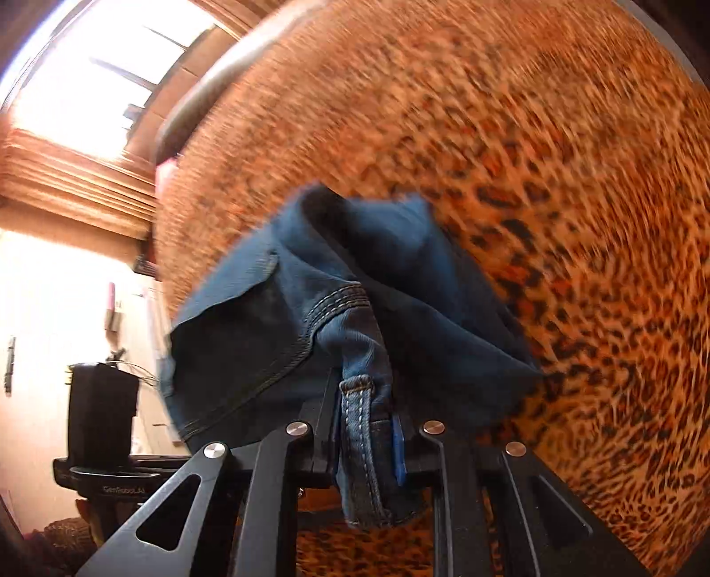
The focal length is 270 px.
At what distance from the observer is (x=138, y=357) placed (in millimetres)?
1286

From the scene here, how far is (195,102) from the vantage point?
0.555 meters

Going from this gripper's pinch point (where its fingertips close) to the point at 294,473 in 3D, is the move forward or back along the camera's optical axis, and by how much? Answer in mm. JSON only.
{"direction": "back", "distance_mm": 71}

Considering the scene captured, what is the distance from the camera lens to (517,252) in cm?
14.3

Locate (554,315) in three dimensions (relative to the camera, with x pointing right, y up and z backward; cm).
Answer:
(11.3, -0.8, -12.9)

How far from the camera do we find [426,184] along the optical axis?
0.179 meters

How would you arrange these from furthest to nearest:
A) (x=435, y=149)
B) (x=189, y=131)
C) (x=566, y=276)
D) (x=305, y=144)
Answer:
1. (x=189, y=131)
2. (x=305, y=144)
3. (x=435, y=149)
4. (x=566, y=276)

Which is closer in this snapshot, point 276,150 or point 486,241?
point 486,241

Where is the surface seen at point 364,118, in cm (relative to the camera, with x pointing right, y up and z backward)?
(0.6, 17.5, -21.9)

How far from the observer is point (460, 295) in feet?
0.414

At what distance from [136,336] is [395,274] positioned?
1963 millimetres

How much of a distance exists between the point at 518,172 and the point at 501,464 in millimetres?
169

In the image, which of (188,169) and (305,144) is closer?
(305,144)

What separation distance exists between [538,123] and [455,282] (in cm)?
14.3

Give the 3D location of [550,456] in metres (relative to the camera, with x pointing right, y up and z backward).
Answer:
(0.116, -0.094, -0.115)

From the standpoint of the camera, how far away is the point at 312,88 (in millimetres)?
278

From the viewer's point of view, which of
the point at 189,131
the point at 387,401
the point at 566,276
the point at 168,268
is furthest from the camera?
the point at 189,131

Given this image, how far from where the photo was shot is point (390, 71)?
214 mm

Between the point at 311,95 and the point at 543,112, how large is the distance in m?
0.275

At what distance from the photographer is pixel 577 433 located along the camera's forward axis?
0.109 meters

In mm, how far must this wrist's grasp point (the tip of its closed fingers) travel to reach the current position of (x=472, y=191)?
137

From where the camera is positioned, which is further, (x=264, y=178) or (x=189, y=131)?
(x=189, y=131)

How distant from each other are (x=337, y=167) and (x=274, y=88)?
28.0 centimetres

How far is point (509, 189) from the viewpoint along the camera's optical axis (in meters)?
0.147

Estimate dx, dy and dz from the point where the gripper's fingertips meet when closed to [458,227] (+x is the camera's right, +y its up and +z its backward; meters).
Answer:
(0.063, 0.084, -0.035)

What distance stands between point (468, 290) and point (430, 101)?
6.96 inches

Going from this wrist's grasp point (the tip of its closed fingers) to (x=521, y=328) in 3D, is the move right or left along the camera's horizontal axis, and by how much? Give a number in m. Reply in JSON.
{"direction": "right", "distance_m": 0.090}
